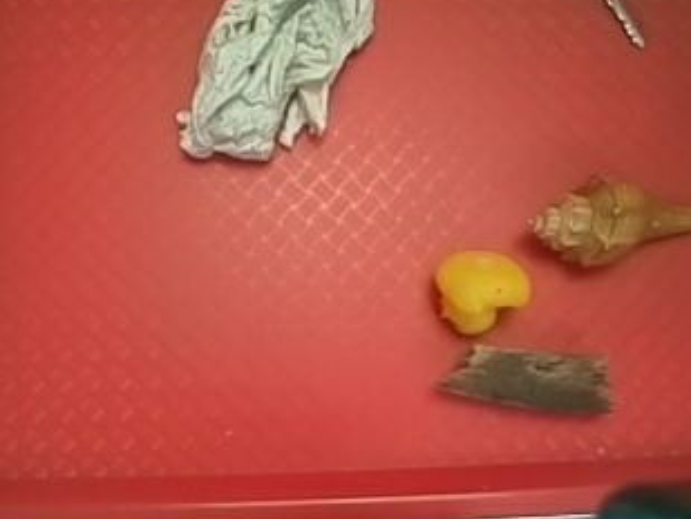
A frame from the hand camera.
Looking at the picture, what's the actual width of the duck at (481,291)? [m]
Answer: roughly 0.034 m
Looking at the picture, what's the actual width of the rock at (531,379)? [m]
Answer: roughly 0.022 m
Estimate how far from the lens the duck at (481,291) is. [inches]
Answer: roughly 10.4 in
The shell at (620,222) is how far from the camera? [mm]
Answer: roughly 264 mm
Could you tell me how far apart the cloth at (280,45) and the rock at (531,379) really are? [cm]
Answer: roughly 15.3 cm
